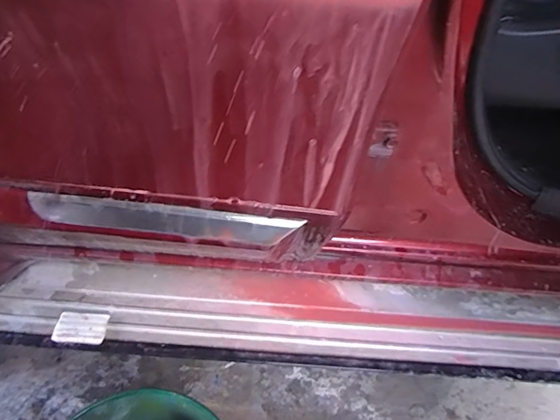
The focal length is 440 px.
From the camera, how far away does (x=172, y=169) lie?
44.7 centimetres

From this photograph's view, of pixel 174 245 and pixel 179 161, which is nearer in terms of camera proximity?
pixel 179 161

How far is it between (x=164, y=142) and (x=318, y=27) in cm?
18.3

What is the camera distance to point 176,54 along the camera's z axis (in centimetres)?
35.8

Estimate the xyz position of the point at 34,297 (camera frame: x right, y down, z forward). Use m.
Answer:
(-0.405, 0.144, 0.692)

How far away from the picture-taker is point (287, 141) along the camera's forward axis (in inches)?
16.76

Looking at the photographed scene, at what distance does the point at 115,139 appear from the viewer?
16.75 inches

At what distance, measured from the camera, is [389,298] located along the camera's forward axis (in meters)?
0.779

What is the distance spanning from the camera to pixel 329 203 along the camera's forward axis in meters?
0.481

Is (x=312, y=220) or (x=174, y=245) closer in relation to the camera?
(x=312, y=220)

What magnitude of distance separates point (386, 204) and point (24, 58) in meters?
0.440

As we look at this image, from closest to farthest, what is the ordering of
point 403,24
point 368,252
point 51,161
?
point 403,24 < point 51,161 < point 368,252

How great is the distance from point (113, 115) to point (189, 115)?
7.4 centimetres

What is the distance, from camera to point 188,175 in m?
0.450

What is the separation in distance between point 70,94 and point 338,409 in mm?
868

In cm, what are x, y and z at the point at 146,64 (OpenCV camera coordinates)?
(-11.5, -12.5, 36.7)

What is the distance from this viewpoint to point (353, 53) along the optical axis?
360 millimetres

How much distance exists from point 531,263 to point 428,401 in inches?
20.23

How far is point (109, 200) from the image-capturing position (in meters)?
0.465

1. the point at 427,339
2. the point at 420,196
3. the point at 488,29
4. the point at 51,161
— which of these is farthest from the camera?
the point at 427,339

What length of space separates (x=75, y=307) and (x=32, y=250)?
0.487ft

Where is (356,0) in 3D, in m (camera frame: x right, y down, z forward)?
(0.056, -0.154, 0.327)

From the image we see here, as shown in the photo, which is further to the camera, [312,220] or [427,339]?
[427,339]
